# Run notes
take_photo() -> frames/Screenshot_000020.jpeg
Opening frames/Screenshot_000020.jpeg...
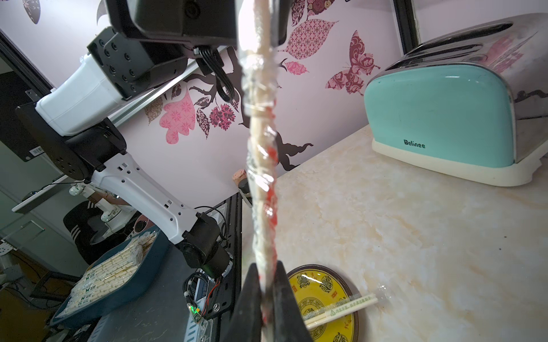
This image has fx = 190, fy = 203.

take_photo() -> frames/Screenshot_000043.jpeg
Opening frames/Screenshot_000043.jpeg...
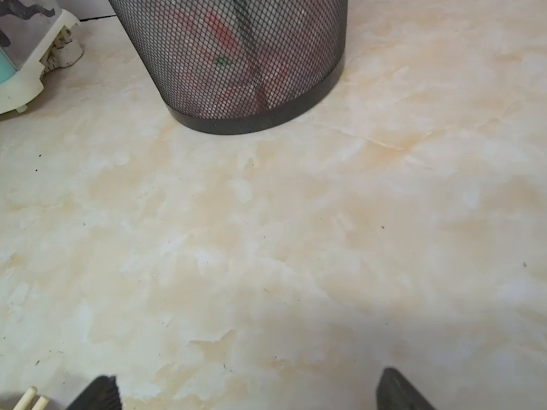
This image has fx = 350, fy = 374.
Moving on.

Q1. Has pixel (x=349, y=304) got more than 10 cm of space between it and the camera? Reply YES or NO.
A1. YES

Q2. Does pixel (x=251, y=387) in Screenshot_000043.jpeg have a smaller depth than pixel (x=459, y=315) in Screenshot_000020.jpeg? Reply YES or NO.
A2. YES

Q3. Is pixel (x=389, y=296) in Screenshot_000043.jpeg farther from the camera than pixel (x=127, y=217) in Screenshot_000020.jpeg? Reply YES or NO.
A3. NO

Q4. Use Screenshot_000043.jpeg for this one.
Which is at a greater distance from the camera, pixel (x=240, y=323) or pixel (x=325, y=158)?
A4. pixel (x=325, y=158)

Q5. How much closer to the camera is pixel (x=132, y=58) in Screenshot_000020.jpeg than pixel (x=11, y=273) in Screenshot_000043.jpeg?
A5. 7.9 cm

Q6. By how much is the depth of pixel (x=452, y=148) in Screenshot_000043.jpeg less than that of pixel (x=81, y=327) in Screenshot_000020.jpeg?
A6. 31.1 cm

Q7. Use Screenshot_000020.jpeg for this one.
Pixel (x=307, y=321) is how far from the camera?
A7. 28.3 cm

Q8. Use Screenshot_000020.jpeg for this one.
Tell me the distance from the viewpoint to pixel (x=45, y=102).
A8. 27.1 cm

